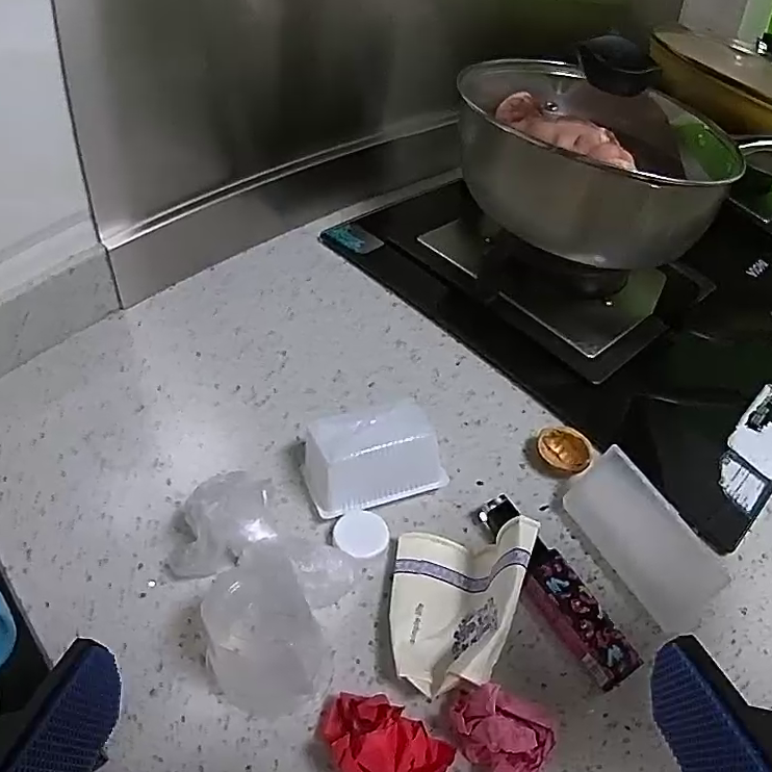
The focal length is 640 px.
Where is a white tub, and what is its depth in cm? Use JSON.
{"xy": [376, 455], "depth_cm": 35.5}
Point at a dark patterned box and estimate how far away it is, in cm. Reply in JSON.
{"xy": [573, 617], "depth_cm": 32.5}
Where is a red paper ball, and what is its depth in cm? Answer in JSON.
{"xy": [383, 744], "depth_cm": 26.4}
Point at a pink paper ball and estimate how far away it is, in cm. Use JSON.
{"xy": [497, 731], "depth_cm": 26.7}
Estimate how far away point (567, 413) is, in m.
0.431
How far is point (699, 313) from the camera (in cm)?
51.2
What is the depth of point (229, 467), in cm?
39.3
